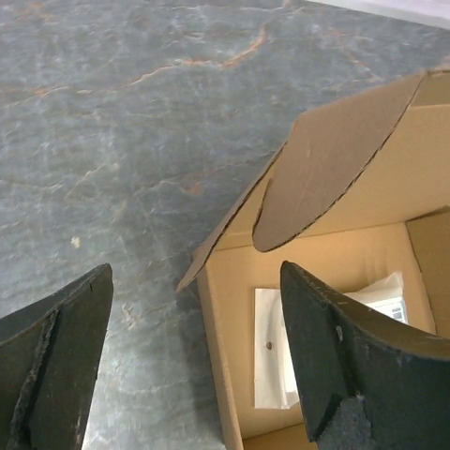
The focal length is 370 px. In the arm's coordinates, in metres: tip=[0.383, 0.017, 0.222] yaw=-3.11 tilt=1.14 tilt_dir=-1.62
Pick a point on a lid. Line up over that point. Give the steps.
Lid: at (392, 182)
Spot straight below the gripper: (156, 303)
Offset right in the image ≈ 0.151 m
Offset up in the image ≈ 0.075 m
Image right, in the arm's axes = (cos(yaw), sin(yaw)) = (cos(-3.11), sin(-3.11)) = (-1.000, -0.032)
Image up, in the arm's axes = (-sin(yaw), cos(yaw)) = (0.032, -1.000)
Move = offset right × image right + offset up × image up = 0.151 × (-1.000, -0.032) + 0.075 × (0.032, -1.000) = (-0.149, -0.080) m
Goal = tip + move = (0.383, 0.017) + (-0.149, -0.080) = (0.234, -0.063) m
Distance to move = √((-0.149)² + (-0.080)²) = 0.169 m
Lined up before moving (within 0.02 m)? 0.169 ≥ 0.02, so no
